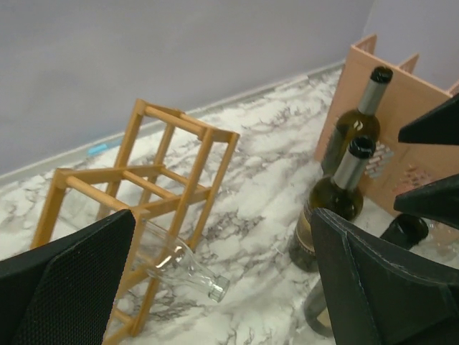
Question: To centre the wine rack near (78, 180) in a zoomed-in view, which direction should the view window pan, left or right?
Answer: Left.

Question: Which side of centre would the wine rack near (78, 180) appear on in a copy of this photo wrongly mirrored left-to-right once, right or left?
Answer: Right.

